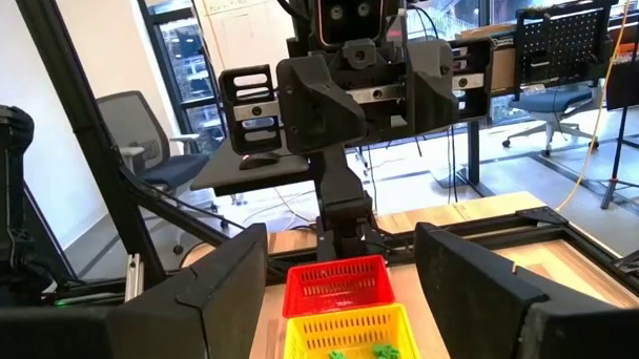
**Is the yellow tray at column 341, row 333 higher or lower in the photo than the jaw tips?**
In the photo, the yellow tray at column 341, row 333 appears lower than the jaw tips.

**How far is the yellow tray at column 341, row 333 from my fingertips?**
The yellow tray at column 341, row 333 lies roughly 15.4 in from the fingertips.

